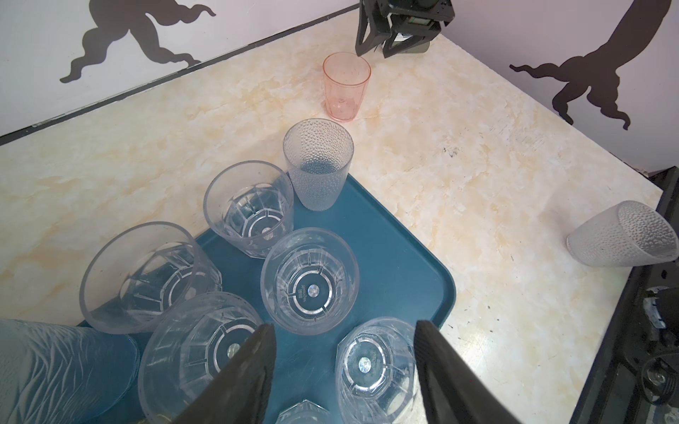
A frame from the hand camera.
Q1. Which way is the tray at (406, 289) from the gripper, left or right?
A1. right

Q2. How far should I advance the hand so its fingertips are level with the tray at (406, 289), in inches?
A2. 6

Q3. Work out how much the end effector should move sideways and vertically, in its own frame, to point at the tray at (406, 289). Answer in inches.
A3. right 3; down 5

